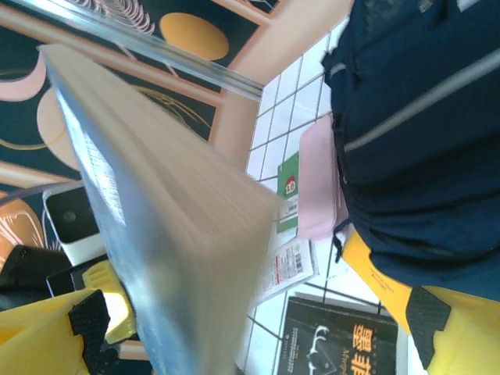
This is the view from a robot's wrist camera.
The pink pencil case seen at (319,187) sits 399 mm from the gripper's fingertips.
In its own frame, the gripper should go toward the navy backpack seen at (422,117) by 146 mm right and 11 mm up.
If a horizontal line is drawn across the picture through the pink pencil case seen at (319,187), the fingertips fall below it.
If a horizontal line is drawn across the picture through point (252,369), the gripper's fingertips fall above it.
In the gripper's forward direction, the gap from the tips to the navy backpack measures 198 mm.
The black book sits 345 mm from the gripper's fingertips.
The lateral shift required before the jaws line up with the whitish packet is 67 mm right.
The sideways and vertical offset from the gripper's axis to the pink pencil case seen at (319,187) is 103 mm right and 136 mm down.
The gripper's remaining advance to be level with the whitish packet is 346 mm.
